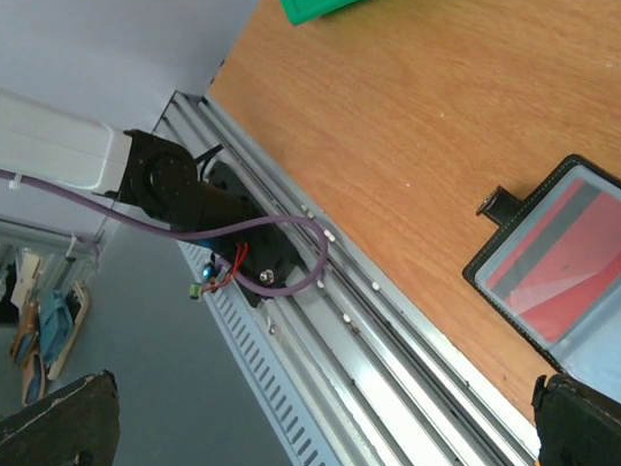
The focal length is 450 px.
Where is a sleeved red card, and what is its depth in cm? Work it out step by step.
Pixel: (590, 236)
Opposite edges: (536, 222), (606, 288)
Span in pixels = sqrt((606 - 536)^2 + (288 - 222)^2) = 96 px
Physical span: about 5.4 cm
Depth = focal length * physical span / span in pixels = 450 * 5.4 / 96 = 25.3 cm
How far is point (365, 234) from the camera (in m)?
0.379
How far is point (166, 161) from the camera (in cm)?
38.6
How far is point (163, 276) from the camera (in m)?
0.576
